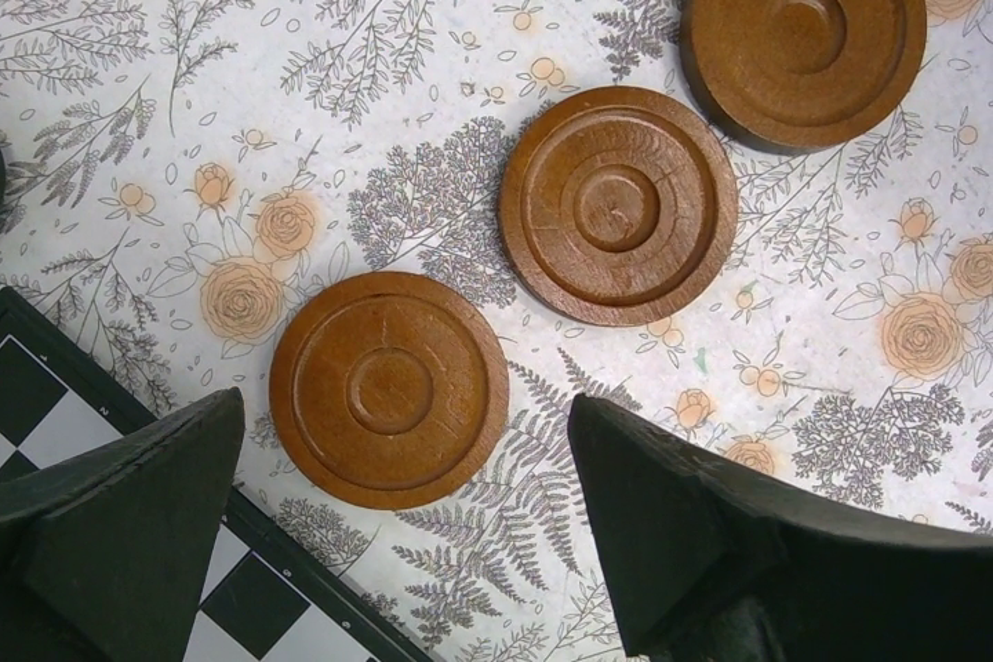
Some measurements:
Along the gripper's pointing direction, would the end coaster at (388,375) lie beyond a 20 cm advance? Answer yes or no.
No

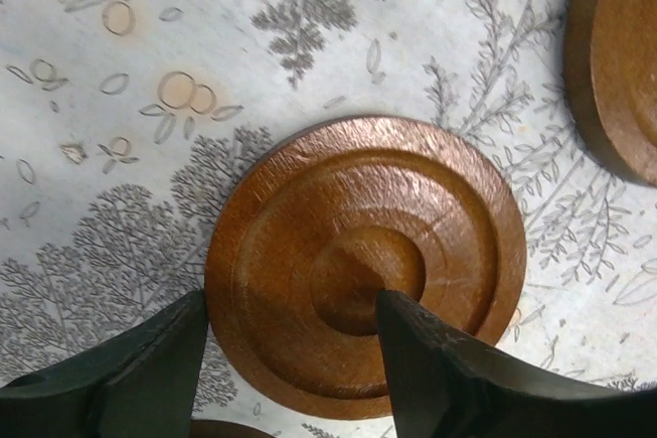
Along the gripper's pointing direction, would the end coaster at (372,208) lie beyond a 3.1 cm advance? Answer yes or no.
No

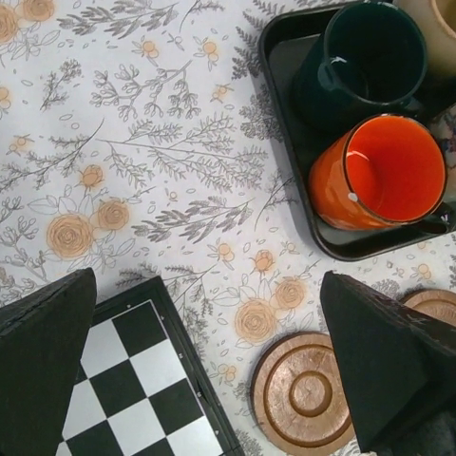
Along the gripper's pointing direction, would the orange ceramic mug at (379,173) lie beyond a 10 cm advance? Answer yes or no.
Yes

